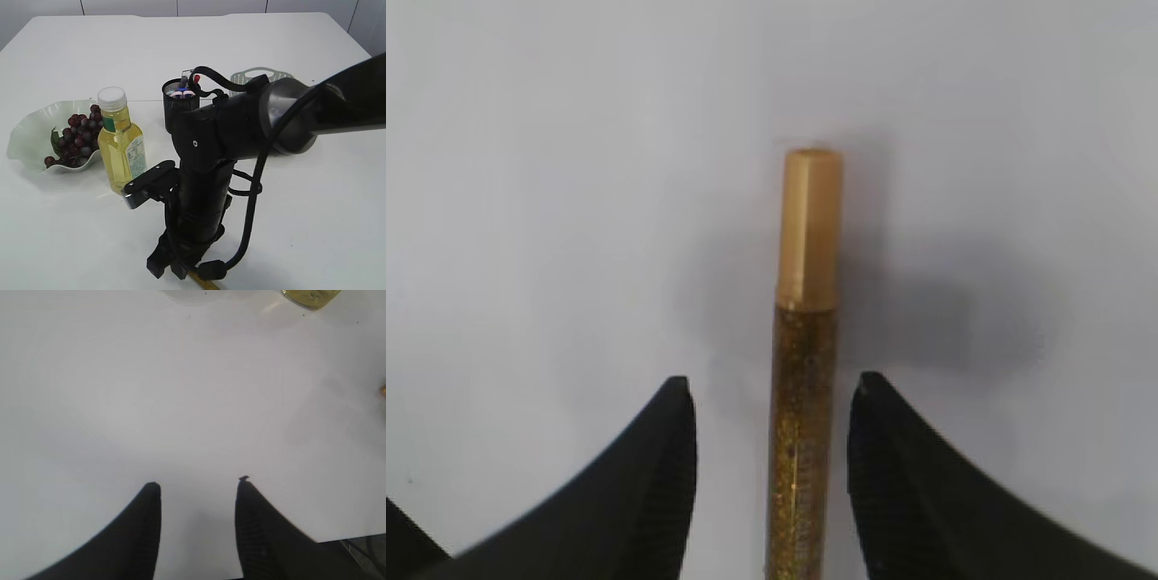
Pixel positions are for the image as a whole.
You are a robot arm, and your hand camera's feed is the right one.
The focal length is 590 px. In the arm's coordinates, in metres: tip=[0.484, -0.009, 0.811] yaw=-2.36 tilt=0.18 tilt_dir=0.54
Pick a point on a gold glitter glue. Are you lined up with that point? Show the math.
Gold glitter glue: pixel (802, 436)
Where the gripper would land: (775, 370)
Offset right in the picture ≈ 0.007 m
Offset up in the picture ≈ -0.016 m
Picture right, in the arm's axes = (cos(yaw), sin(yaw)) = (cos(-2.36), sin(-2.36)) = (-0.710, -0.704)
Picture up, in the arm's axes = (-sin(yaw), cos(yaw)) = (0.704, -0.710)
Move = offset right × picture right + offset up × picture up = 0.007 × (-0.710, -0.704) + (-0.016) × (0.704, -0.710) = (-0.016, 0.006) m
Target = tip + move = (0.484, -0.009) + (-0.016, 0.006) = (0.468, -0.003) m
Distance to move = √((-0.016)² + 0.006²) = 0.017 m
Lined up (within 0.02 m)? 0.017 < 0.02, so yes
